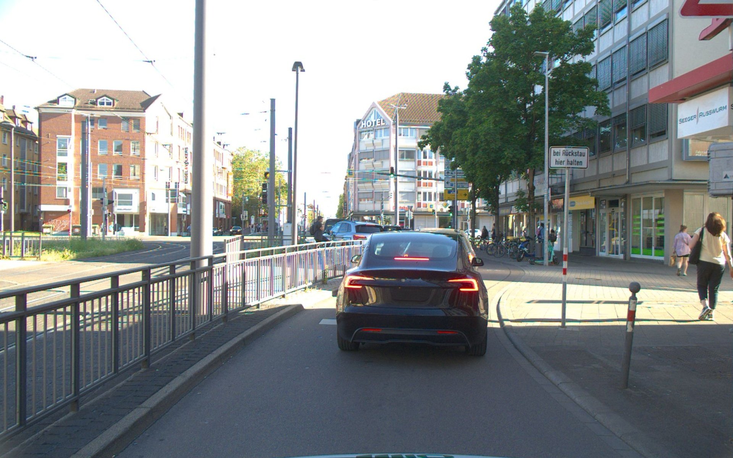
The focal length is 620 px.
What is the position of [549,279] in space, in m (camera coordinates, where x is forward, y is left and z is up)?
(17.90, -5.15, -1.51)

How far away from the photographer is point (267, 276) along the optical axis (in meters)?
10.6

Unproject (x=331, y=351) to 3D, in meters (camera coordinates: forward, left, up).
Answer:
(7.61, 0.51, -1.48)

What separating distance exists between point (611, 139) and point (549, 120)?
596cm

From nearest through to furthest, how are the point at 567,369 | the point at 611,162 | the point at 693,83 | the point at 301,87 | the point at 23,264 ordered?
the point at 567,369 → the point at 693,83 → the point at 301,87 → the point at 23,264 → the point at 611,162

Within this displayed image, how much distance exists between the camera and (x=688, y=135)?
9.10 meters

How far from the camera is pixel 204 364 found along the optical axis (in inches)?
245

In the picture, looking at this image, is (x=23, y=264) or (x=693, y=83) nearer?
(x=693, y=83)

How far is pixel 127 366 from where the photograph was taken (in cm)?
549

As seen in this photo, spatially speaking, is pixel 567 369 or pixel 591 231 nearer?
pixel 567 369

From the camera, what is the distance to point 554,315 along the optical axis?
10703 millimetres

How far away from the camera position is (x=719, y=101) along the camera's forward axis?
27.6ft

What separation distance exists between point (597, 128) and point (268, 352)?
2964 centimetres

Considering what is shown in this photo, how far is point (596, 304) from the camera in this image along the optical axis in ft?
40.4

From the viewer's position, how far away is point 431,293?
6.81 meters

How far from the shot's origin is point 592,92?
33625mm

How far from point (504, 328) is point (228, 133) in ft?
74.6

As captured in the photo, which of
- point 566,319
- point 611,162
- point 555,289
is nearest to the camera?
point 566,319

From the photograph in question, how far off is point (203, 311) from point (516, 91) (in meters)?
22.2

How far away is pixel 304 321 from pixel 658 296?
28.4 ft

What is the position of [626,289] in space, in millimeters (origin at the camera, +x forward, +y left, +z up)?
(15743, -6478, -1557)

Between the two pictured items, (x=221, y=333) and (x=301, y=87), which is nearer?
(x=221, y=333)

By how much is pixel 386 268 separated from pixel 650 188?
890 inches
